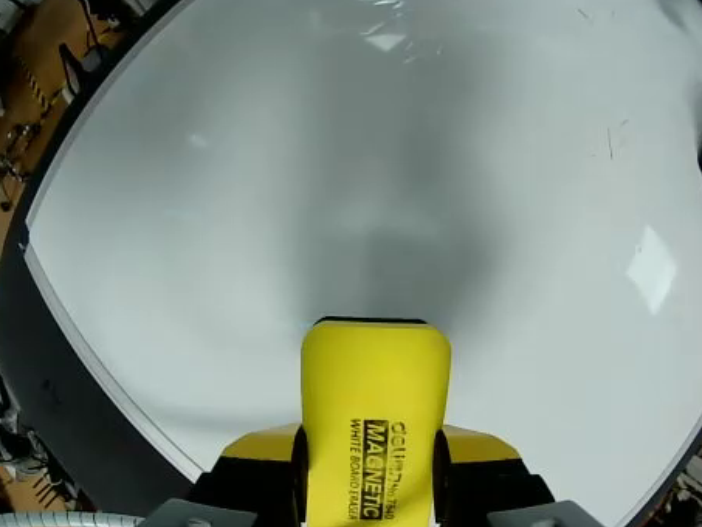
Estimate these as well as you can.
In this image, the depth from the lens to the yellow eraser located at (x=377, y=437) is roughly 0.091 m.
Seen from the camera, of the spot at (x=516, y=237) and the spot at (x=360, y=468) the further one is the spot at (x=516, y=237).
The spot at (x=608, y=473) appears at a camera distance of 0.147 m.
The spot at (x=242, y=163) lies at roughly 0.165 m from the camera.
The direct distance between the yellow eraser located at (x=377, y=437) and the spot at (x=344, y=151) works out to 0.133 m.
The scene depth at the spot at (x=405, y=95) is 0.161 m.
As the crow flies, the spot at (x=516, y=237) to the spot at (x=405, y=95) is 0.097 m.
